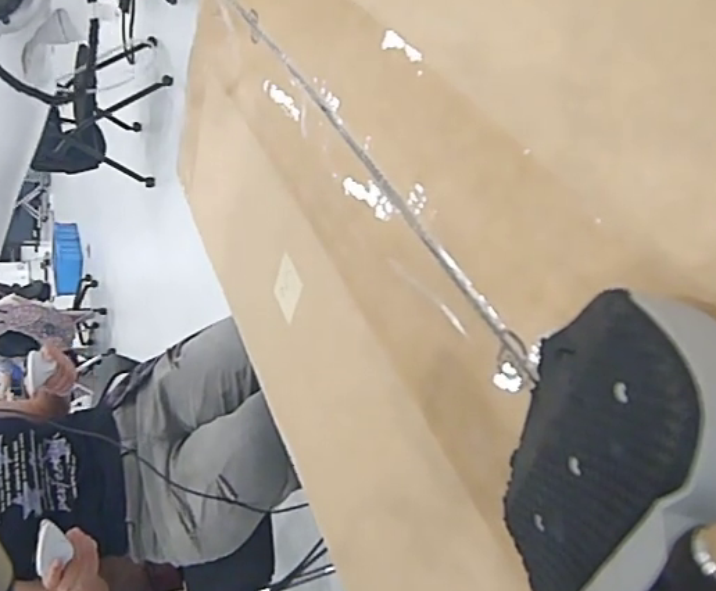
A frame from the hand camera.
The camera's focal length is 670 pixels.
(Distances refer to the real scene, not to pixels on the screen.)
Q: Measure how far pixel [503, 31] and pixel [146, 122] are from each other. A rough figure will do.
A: 3.42 metres.
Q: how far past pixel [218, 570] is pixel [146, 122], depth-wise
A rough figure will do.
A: 2.10 metres.
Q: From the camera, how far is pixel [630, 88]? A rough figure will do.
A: 0.10 metres.
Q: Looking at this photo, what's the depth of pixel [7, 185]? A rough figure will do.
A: 0.52 metres.
